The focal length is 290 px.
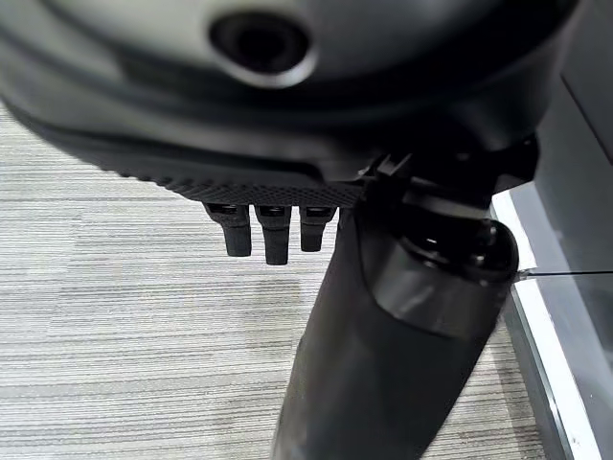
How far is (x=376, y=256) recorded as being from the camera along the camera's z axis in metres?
0.075

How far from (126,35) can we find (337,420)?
0.347 feet

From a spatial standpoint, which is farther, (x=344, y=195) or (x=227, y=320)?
(x=227, y=320)

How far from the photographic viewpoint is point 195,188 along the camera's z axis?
7.8cm

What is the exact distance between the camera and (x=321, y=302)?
93 mm

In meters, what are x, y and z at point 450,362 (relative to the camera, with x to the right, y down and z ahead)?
(0.033, 0.031, 0.073)

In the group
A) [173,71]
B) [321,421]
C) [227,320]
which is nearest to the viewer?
[173,71]

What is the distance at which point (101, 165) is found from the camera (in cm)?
6.7

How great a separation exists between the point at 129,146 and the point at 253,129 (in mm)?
27

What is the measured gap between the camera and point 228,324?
1.676 ft

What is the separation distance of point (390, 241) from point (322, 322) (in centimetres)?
3.6

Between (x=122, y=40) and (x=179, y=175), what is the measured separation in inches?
1.14

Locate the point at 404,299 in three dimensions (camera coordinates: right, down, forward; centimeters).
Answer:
(2.1, 1.5, 7.3)

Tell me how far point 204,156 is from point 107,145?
0.063 ft

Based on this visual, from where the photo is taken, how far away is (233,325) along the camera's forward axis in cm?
51.1

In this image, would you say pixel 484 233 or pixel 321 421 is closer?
pixel 484 233

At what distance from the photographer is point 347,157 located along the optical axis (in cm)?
6.3

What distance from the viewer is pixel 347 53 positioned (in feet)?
0.162

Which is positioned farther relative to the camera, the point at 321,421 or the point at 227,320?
the point at 227,320

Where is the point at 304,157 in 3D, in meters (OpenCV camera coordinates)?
(-0.003, -0.018, 0.063)

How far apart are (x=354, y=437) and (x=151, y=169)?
0.311ft

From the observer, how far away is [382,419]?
0.277 feet

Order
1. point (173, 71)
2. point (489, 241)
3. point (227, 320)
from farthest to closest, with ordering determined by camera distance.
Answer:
point (227, 320) > point (489, 241) > point (173, 71)
